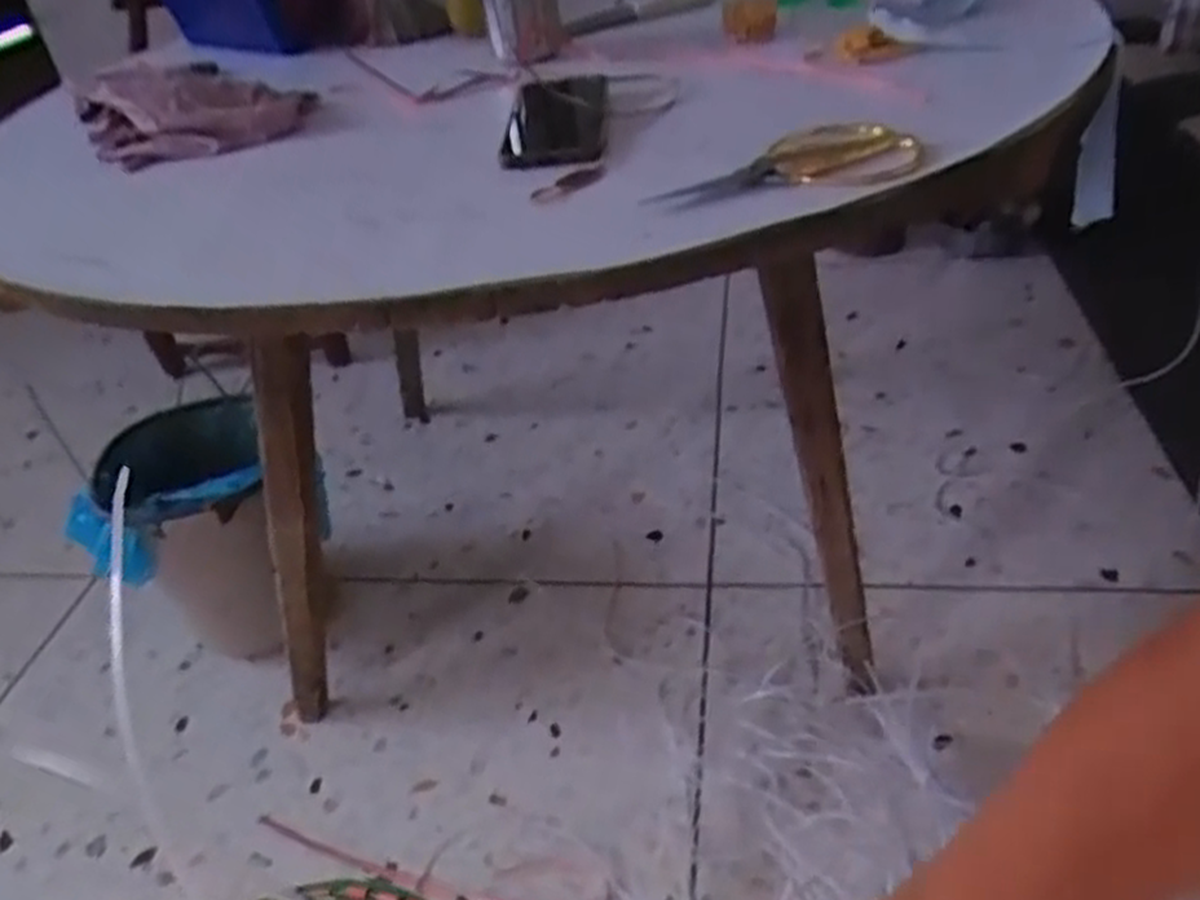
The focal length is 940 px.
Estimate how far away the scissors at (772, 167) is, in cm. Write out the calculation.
Edges: (650, 196), (918, 164)
True size across the view ≈ 17.4 cm
Apparent size = √((918 − 650)² + (196 − 164)²) = 270 px
Distance = focal length × true size / apparent size = 940 × 17.4 / 270 = 60.6 cm
